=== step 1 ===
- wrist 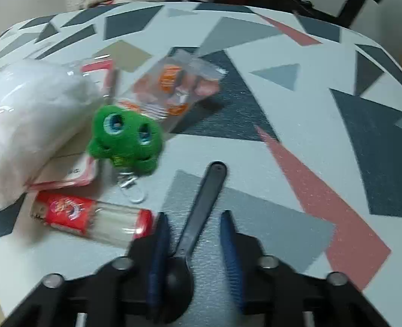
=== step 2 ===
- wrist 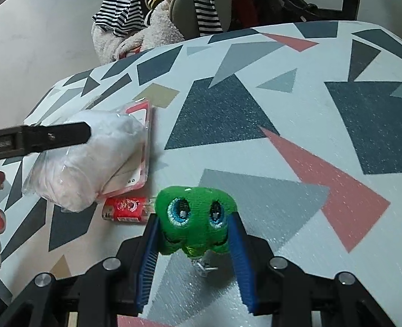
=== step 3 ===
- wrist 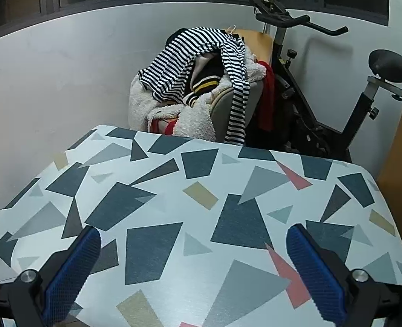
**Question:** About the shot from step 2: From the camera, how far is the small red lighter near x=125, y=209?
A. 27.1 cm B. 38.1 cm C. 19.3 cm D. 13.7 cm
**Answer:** C

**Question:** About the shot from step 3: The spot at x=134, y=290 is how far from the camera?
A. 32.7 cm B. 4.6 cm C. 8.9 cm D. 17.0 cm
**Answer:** A

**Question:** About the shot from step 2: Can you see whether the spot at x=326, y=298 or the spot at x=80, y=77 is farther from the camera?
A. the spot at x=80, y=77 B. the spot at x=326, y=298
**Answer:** A

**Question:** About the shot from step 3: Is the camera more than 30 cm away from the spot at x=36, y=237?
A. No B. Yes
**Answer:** B

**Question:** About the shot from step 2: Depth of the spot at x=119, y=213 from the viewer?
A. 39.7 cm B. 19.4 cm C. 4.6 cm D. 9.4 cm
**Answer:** B

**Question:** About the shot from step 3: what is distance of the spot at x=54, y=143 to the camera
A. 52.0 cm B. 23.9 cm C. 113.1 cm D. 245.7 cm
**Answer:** C

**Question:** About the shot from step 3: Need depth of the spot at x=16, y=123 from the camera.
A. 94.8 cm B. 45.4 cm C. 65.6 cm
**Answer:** A

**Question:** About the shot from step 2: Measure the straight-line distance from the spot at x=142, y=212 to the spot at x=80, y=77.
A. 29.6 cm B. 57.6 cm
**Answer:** B

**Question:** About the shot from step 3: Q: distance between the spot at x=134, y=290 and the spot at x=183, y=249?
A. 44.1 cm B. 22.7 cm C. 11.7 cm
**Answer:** C

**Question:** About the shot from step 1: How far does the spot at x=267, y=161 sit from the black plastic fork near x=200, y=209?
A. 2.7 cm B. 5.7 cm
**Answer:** B

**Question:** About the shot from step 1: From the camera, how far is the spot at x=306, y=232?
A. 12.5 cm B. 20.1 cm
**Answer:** A

